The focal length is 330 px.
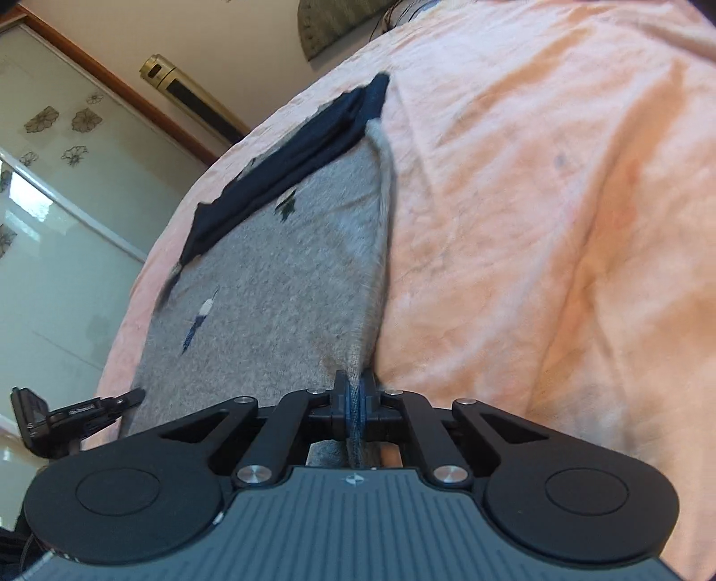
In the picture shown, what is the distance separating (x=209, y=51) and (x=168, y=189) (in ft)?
2.242

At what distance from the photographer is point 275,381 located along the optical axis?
194 millimetres

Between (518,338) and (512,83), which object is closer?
(518,338)

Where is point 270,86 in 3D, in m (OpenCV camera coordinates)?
(-0.385, -0.976, 1.264)

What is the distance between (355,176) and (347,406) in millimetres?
207

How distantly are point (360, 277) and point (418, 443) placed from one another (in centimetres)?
13.0

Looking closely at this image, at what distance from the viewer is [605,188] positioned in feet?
0.371

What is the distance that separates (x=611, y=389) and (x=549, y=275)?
52 mm

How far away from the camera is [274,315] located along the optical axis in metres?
0.232

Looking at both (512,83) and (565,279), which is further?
(512,83)

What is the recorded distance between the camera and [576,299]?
0.107m

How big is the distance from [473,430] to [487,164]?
6.07 inches

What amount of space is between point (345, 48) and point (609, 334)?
1.511m

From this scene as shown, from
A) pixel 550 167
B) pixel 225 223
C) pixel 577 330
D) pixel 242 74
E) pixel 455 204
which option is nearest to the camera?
pixel 577 330

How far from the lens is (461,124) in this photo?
0.203 m

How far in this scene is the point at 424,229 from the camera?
0.590ft

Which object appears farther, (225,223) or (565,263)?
(225,223)

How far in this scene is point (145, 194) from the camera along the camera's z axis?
1.185 metres

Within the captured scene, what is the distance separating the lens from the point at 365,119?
29.4cm

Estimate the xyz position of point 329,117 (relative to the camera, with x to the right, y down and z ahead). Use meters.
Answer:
(-0.030, -0.216, 0.355)

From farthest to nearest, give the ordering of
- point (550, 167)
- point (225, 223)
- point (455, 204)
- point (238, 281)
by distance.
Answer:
point (225, 223) → point (238, 281) → point (455, 204) → point (550, 167)

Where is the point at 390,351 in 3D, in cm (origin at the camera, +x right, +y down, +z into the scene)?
(1.7, 2.5, 15.5)

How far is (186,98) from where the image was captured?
1.082 meters
